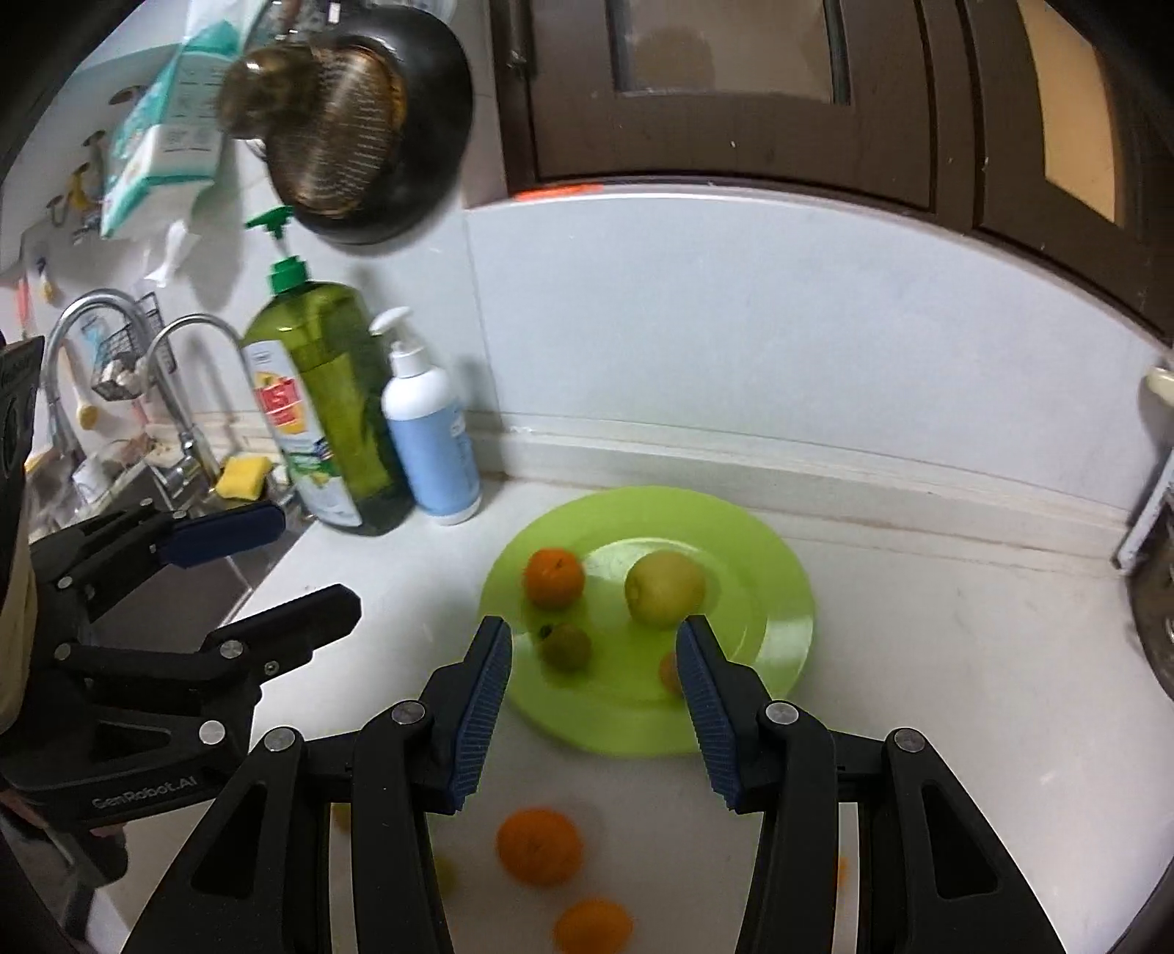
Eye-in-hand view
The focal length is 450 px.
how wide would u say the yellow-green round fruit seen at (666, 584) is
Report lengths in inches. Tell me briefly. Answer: 1.9 inches, roughly.
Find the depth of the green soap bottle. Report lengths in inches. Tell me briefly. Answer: About 11.0 inches from the camera.
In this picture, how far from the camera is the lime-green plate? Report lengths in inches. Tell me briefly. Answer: Roughly 9.3 inches.
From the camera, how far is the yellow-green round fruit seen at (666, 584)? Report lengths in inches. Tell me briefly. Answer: Looks like 10.3 inches.
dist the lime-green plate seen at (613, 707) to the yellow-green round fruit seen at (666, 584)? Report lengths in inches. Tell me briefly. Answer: It's about 3.1 inches.
